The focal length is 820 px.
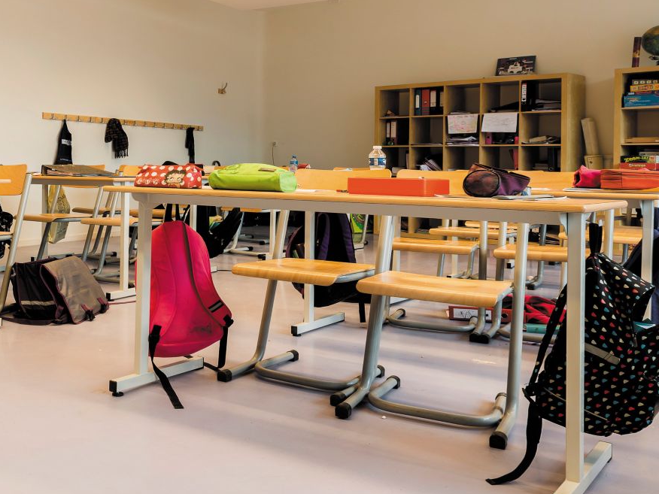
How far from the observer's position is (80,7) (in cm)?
820

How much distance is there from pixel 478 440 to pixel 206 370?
1.21m

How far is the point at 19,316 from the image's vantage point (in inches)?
165

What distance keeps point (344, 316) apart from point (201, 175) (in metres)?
1.64

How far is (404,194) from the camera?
7.60 feet

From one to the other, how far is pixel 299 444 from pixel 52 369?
128 centimetres

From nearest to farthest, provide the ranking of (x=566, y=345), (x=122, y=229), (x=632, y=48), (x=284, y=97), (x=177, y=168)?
(x=566, y=345) → (x=177, y=168) → (x=122, y=229) → (x=632, y=48) → (x=284, y=97)

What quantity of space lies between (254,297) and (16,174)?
1495mm

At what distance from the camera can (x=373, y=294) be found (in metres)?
2.52

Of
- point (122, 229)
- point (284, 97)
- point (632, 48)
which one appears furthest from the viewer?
point (284, 97)

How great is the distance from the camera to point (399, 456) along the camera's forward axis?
2205 millimetres

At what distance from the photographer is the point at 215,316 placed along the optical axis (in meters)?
2.90

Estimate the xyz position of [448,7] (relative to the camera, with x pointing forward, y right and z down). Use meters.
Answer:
(9.00, 1.28, -2.56)

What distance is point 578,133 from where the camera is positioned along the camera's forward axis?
8036mm

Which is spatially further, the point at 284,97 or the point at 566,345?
the point at 284,97

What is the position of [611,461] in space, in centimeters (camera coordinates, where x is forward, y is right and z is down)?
(215, 76, 58)

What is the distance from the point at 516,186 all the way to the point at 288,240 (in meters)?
3.81

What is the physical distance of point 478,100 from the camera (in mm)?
8921

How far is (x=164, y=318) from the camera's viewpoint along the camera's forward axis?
2840 mm

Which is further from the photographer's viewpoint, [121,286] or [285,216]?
[121,286]

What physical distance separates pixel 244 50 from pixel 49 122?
327 cm

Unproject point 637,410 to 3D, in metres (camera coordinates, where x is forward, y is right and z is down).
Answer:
(1.89, 0.72, 0.38)

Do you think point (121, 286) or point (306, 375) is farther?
point (121, 286)
